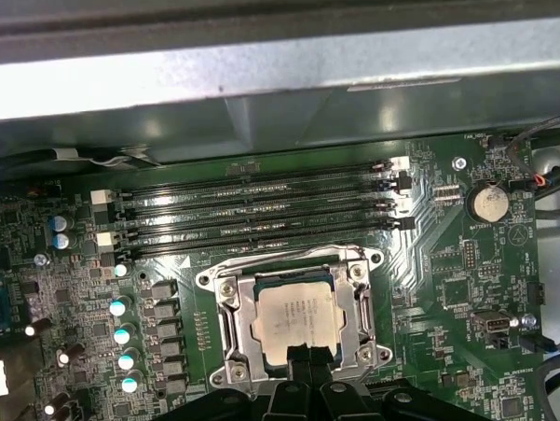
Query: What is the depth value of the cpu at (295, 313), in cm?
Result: 19.4cm
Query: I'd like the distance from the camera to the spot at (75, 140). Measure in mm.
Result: 140mm
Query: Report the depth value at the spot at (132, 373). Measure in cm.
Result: 19.6cm
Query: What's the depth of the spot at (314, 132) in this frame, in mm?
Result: 155mm
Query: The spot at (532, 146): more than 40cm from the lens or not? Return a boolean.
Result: false
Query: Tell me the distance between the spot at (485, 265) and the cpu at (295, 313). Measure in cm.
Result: 11.3cm
